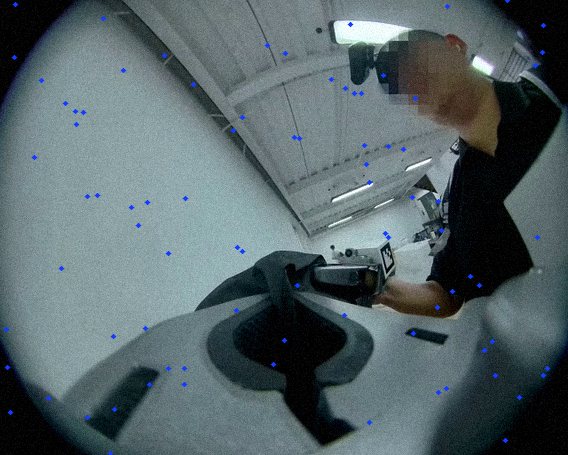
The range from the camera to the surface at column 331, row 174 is 2.32 m.
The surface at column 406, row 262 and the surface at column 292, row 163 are 3.91 m apart.
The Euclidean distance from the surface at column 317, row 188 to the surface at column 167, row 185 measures 2.92 m.
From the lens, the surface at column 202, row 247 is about 0.41 m away.
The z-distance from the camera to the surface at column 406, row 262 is 2.90 m.
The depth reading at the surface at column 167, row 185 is 0.36 m.
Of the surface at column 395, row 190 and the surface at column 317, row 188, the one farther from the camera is the surface at column 395, row 190.
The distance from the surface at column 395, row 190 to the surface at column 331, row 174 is 3.50 m.
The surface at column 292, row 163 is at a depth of 1.94 m.
